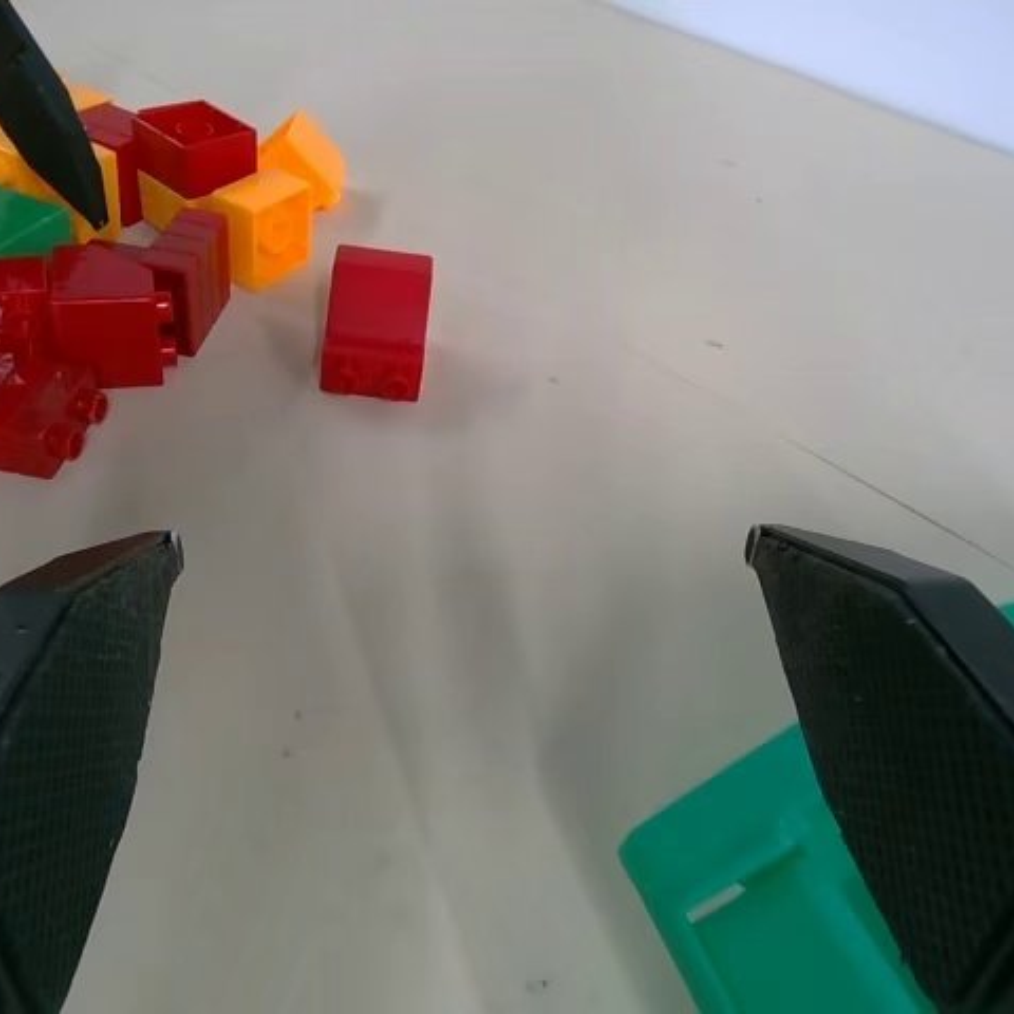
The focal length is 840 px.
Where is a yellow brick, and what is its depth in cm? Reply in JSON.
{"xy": [269, 216], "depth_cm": 27.4}
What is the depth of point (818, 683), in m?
0.087
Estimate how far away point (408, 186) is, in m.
0.352
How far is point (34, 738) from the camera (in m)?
0.065
